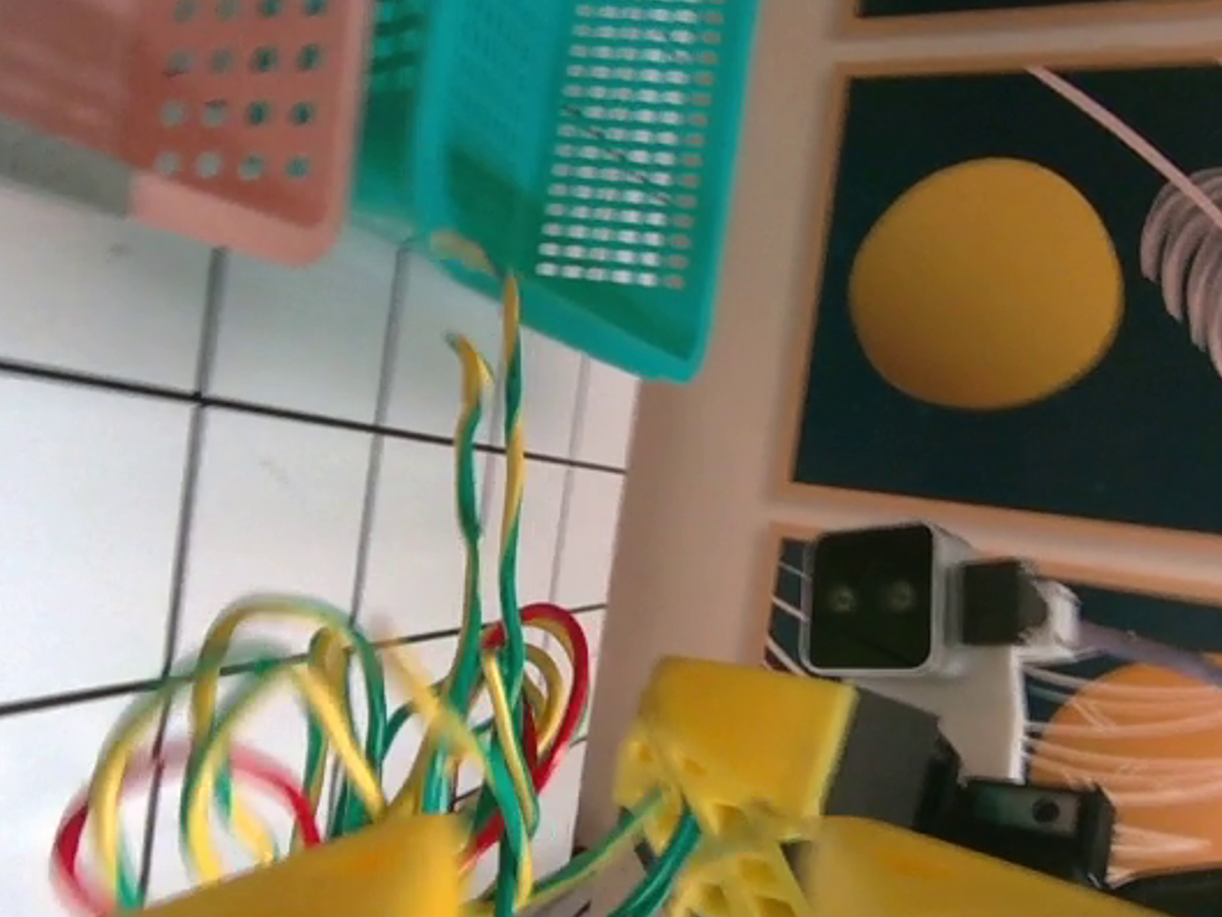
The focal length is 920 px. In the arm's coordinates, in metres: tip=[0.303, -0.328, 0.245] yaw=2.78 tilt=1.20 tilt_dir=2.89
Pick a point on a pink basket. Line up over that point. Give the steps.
Pink basket: pixel (179, 96)
Spot straight below the gripper: left of the image
Error right in the image ~ 0.152 m
Error up in the image ~ 0.090 m
Image right, in the arm's axes = (cos(yaw), sin(yaw)) = (cos(2.78), sin(2.78)) = (-0.935, 0.354)
Image up, in the arm's axes = (-sin(yaw), cos(yaw)) = (-0.354, -0.935)
Move = error right * image right + error up * image up = 0.152 * (-0.935, 0.354) + 0.090 * (-0.354, -0.935) = (-0.174, -0.030) m
Goal = tip + move = (0.303, -0.328) + (-0.174, -0.030) = (0.129, -0.358) m
Distance to move = sqrt((-0.174)**2 + (-0.030)**2) = 0.177 m
Lined up already (within 0.02 m)? 0.177 >= 0.02, so no
